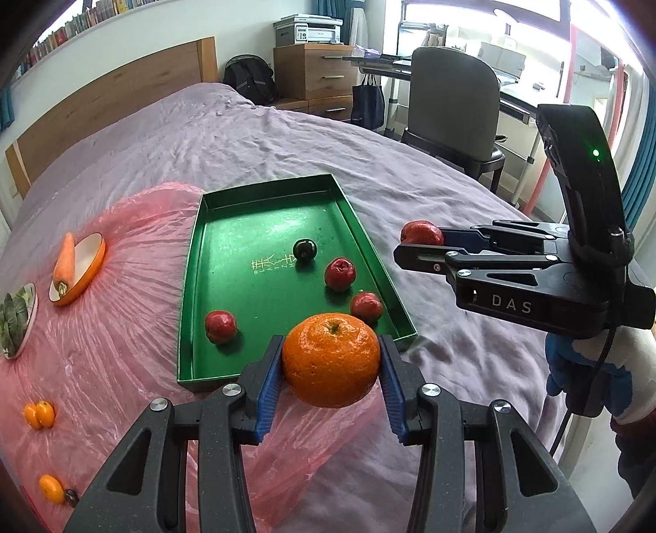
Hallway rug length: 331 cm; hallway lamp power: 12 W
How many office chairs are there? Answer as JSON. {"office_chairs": 1}
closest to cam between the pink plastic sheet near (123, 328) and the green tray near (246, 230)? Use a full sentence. Looking at the pink plastic sheet near (123, 328) and the green tray near (246, 230), the camera sits closer to the pink plastic sheet.
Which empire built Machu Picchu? The Inca Empire
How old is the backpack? I can't tell the backpack's age from a photo.
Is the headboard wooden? Yes, it looks wooden.
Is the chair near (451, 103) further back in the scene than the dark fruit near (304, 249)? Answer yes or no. yes
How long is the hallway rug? 331 cm
